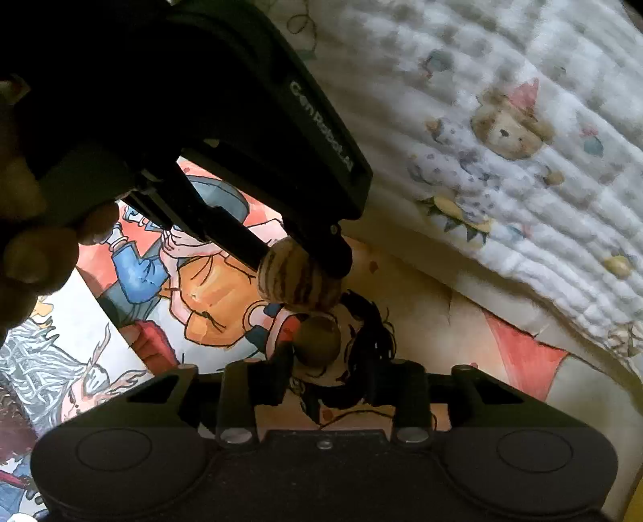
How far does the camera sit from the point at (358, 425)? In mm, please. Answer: 154 mm
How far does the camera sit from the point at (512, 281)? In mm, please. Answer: 129 mm
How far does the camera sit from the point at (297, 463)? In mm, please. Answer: 48 mm
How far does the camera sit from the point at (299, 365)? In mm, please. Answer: 172 mm
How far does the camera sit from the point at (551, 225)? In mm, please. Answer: 101 mm
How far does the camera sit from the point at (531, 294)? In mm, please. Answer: 135 mm
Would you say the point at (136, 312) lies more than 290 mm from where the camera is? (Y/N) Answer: N
